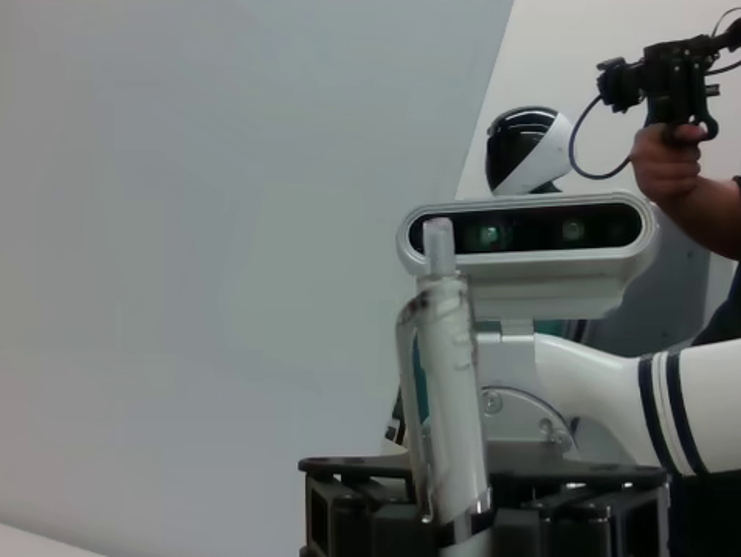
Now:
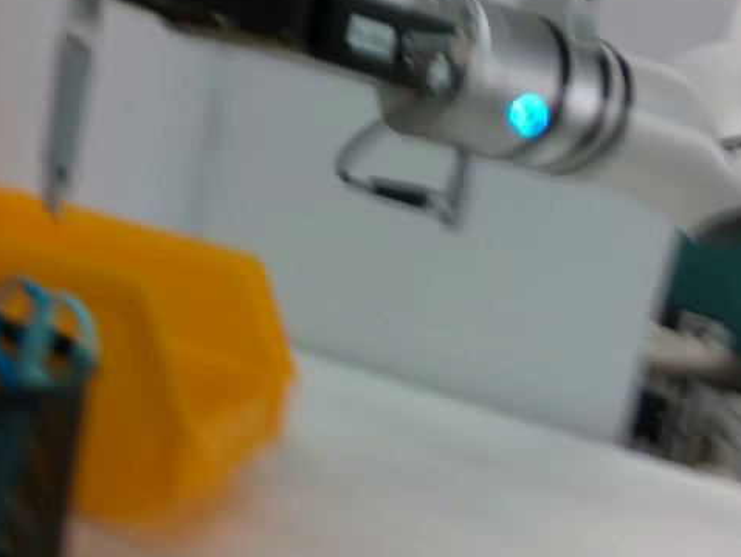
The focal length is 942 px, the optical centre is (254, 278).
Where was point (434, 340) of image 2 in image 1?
[159, 513]
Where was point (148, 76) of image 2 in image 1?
out of view
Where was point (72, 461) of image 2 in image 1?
out of view
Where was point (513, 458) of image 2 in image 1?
out of view
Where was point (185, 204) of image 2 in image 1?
out of view
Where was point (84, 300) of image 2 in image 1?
out of view
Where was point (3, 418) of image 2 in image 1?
out of view
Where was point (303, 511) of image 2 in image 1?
out of view
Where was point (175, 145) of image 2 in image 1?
out of view
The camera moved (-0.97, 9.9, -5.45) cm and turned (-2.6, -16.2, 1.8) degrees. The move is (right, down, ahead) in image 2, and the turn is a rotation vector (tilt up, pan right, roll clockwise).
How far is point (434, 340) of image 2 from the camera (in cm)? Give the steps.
Same point in image 1: (159, 513)
Lens distortion: small
Without the rotation = (159, 513) rotated by (2.6, 16.2, -1.8) degrees = (434, 469)
Parallax in y = 469 - 340 = 129 px
Pixels from centre = 469 - 278 = 191 px
Depth = (focal length * move down - pixels from centre * move ahead) / parallax = (942 * 9.9 - 191 * (-5.45)) / 129 = (9325.8 - (-1040.95)) / 129 = 10366.75 / 129 = 80.4 cm
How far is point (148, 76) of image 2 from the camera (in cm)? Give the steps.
Same point in image 1: out of view, so can't triangulate
Estimated depth: about 73.4 cm
